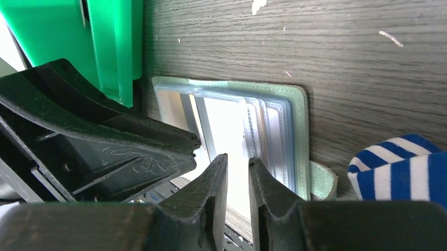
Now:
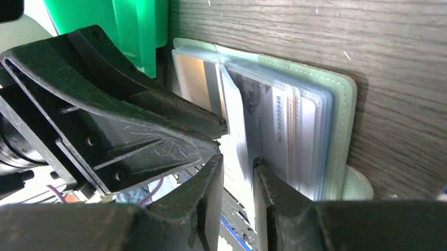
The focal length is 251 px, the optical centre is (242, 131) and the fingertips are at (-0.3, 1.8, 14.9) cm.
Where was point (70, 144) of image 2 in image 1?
[47, 170]
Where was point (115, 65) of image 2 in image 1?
[86, 94]
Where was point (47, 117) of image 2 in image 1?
[23, 146]
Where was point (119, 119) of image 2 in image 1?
[99, 141]
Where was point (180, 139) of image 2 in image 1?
[158, 154]
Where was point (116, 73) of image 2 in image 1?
[88, 101]
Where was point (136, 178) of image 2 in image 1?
[116, 199]
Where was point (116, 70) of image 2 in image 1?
[87, 99]
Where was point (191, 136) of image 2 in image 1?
[169, 150]
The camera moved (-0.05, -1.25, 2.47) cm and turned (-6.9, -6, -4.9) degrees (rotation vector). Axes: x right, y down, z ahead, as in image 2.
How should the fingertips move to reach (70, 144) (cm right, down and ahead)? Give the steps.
In image 1: (47, 170)
Lens distortion: small
With the camera's turn undone = (47, 170) rotated by (6.9, 6, 4.9) degrees = (86, 123)
Shift in y = 123 - 144 = -21 px
Pixels from centre = 123 - 131 = -8 px
Depth = (focal length * move down - pixels from centre * move ahead) / shift = (251 * (-1.25) - (-8) * 2.47) / (-21) = (-313.75 - (-19.76)) / (-21) = -293.99 / (-21) = 14.0 cm
Right of the camera = (x - centre x) * depth / focal length = (70 - 242) * 14.0 / 251 = -9.6 cm
Down from the camera = (y - centre y) * depth / focal length = (144 - 131) * 14.0 / 251 = 0.7 cm
From the fingertips = (right, down, depth) - fingertips = (-9.6, 0.7, 14.0) - (-0.3, 1.8, 14.9) = (-9.3, -1.1, -0.9) cm
Would the fingertips close on that exact spot? no
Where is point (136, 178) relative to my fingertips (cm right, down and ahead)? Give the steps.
In image 1: (116, 199)
Lens distortion: small
With the camera's turn undone = (116, 199) rotated by (6.9, 6, 4.9) degrees = (146, 156)
Shift in y = 156 - 178 = -22 px
Pixels from centre = 156 - 131 = 25 px
Depth = (focal length * move down - pixels from centre * move ahead) / shift = (251 * (-1.25) - 25 * 2.47) / (-22) = (-313.75 - 61.75) / (-22) = -375.5 / (-22) = 17.1 cm
Right of the camera = (x - centre x) * depth / focal length = (136 - 242) * 17.1 / 251 = -7.2 cm
Down from the camera = (y - centre y) * depth / focal length = (178 - 131) * 17.1 / 251 = 3.2 cm
From the fingertips = (right, down, depth) - fingertips = (-7.2, 3.2, 17.1) - (-0.3, 1.8, 14.9) = (-6.9, 1.4, 2.2) cm
Would the fingertips close on that exact spot? no
